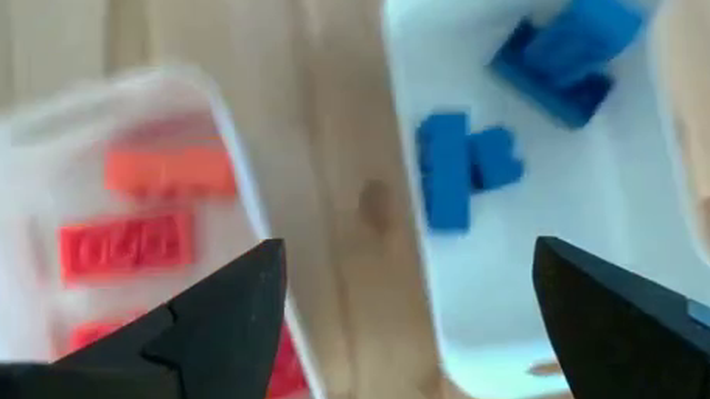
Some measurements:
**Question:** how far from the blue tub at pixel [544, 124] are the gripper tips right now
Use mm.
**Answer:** The fingertips are 215 mm from the blue tub at pixel [544, 124].

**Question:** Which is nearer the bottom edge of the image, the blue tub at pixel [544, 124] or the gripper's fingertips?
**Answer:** The gripper's fingertips are nearer the bottom of the image than the blue tub at pixel [544, 124].

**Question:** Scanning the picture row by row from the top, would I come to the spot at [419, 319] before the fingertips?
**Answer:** No.

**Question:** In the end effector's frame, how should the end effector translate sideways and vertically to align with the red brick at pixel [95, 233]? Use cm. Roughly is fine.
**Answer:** The in-plane displacement from the gripper axis to the red brick at pixel [95, 233] amounts to 16 cm to the left and 7 cm down.

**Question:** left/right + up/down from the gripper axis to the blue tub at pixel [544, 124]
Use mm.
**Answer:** The in-plane displacement from the gripper axis to the blue tub at pixel [544, 124] amounts to 94 mm to the right and 22 mm down.

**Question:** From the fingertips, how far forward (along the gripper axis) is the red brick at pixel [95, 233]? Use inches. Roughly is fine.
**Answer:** 6 in.

